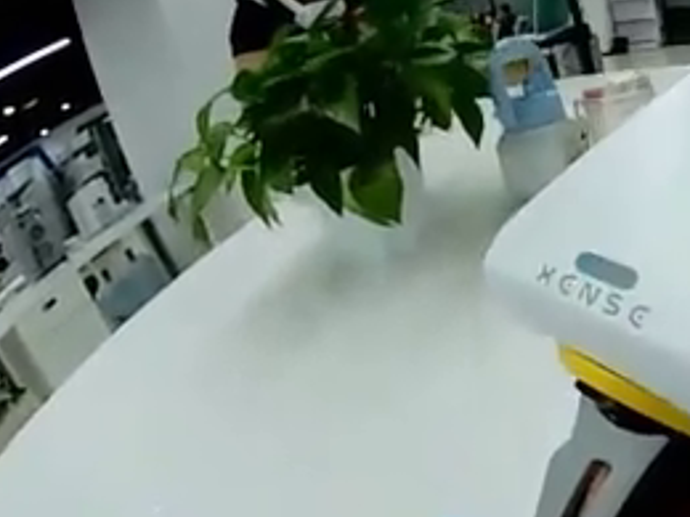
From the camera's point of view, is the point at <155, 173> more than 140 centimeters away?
Yes
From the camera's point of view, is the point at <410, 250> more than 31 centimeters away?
Yes
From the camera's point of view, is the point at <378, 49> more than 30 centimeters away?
Yes
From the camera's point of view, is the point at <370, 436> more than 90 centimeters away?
No
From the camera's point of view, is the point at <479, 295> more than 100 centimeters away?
No
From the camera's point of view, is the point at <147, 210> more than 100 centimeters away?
Yes
